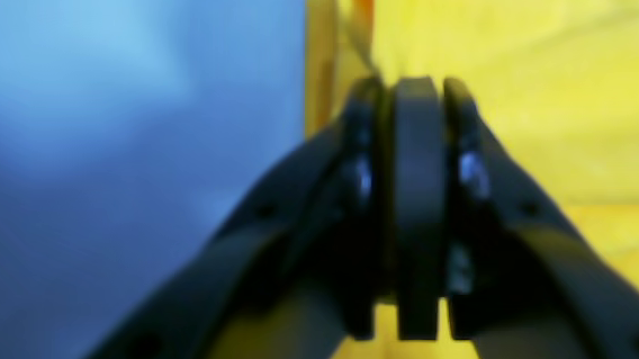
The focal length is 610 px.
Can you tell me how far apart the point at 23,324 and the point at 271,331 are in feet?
0.521

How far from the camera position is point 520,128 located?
156mm

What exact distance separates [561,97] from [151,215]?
126mm

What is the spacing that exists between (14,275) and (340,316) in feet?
0.481

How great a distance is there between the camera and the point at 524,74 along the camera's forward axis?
155 mm

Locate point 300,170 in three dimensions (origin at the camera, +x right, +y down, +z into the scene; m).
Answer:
(-0.002, -0.002, 0.096)

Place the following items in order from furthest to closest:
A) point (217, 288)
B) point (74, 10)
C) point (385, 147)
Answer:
point (74, 10) → point (385, 147) → point (217, 288)

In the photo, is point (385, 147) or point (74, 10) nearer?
point (385, 147)

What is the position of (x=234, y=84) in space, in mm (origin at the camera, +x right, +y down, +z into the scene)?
(-24, -29, 186)

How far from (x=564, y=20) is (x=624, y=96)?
0.026 meters

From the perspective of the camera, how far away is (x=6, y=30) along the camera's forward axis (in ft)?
0.676

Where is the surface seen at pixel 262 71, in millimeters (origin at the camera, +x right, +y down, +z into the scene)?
(-16, -32, 183)

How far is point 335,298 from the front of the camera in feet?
0.326

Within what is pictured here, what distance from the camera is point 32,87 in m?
0.205

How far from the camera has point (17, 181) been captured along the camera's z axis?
209 mm

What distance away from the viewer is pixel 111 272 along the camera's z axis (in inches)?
7.93

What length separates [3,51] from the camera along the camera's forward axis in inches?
8.14

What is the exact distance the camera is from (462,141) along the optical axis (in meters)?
0.096

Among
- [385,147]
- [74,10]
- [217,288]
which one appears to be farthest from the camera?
[74,10]

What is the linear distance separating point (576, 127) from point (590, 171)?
12 mm

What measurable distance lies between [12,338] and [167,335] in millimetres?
169
